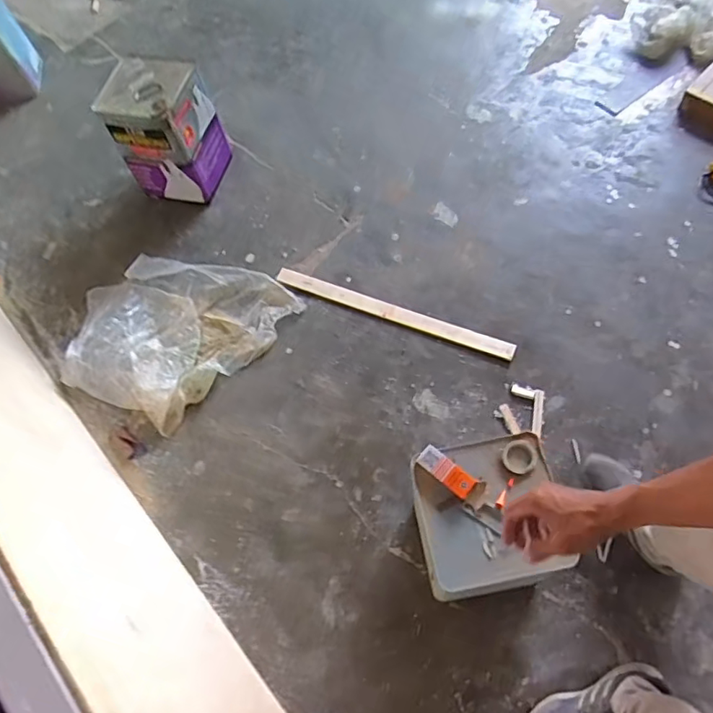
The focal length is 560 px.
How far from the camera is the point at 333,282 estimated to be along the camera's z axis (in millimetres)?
1536

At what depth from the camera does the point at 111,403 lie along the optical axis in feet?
4.772

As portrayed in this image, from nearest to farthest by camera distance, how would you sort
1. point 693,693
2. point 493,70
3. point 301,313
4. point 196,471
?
point 693,693 < point 196,471 < point 301,313 < point 493,70

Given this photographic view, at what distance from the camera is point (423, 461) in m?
0.971

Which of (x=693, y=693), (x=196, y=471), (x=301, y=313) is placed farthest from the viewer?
(x=301, y=313)

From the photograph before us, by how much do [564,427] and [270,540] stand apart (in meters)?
0.724

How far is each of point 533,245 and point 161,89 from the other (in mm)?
1073

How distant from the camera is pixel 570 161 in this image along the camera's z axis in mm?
1587

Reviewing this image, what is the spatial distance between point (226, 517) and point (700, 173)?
1.482 metres

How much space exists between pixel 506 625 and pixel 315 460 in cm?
54.6

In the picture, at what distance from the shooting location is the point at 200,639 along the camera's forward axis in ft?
3.433

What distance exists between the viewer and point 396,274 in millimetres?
1526

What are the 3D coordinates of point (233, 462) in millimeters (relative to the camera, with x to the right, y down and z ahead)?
(-296, 254, 1356)

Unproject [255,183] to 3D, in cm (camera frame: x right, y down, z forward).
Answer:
(-30.5, -52.3, 169.7)

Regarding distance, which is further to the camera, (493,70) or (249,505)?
(493,70)

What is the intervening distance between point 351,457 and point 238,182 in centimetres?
93.0

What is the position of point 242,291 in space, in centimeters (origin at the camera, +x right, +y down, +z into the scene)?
(-31.3, -17.7, 154.0)

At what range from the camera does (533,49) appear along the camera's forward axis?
175.9cm

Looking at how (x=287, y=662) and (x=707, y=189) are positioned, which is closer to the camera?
(x=287, y=662)

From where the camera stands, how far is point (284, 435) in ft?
4.530

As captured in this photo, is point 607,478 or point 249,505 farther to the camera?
point 249,505

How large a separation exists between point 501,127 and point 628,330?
748 millimetres

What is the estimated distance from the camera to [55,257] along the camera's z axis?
1.668 metres
